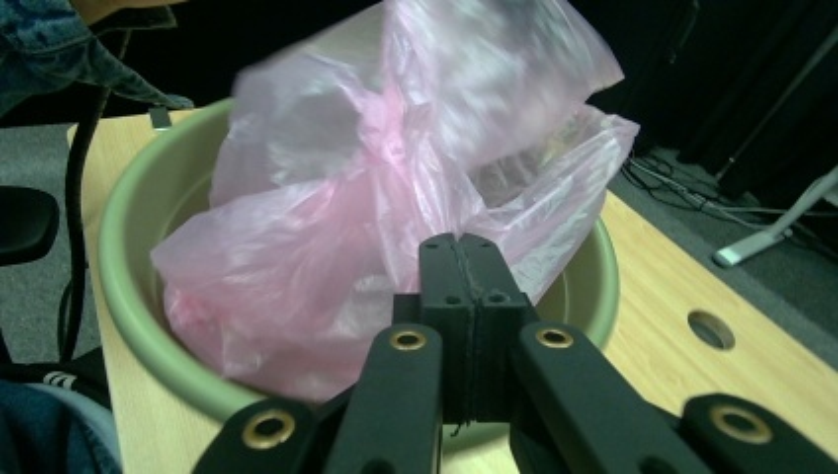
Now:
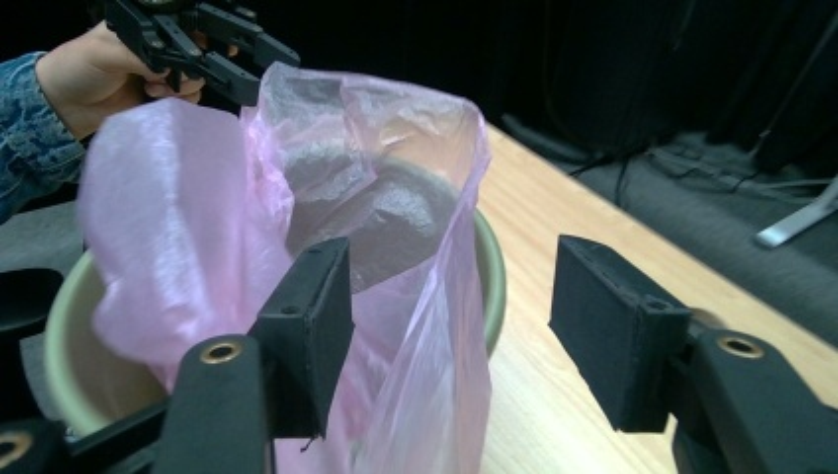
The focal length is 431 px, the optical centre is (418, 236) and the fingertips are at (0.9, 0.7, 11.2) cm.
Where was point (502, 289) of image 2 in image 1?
[614, 264]
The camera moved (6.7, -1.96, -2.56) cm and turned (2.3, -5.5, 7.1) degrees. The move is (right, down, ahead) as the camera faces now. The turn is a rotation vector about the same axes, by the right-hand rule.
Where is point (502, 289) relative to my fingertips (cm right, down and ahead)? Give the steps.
In image 1: (614, 264)
Lens distortion: small
Corrected for the turn = (614, 264) rotated by (-2.3, 5.5, -7.1) degrees = (670, 255)
Parallax in x = 670 - 502 = 168 px
Pixels from centre = 670 - 418 = 252 px
Depth = (focal length * move right - pixels from centre * move ahead) / parallax = (431 * 6.7 - 252 * (-2.56)) / 168 = (2887.7 - (-645.12)) / 168 = 3532.82 / 168 = 21.0 cm
Right of the camera = (x - centre x) * depth / focal length = (502 - 418) * 21.0 / 431 = 4.1 cm
Down from the camera = (y - centre y) * depth / focal length = (289 - 236) * 21.0 / 431 = 2.6 cm
From the fingertips = (right, down, depth) - fingertips = (4.1, 2.6, 21.0) - (0.9, 0.7, 11.2) = (3.2, 1.9, 9.8) cm
Between the fingers? no
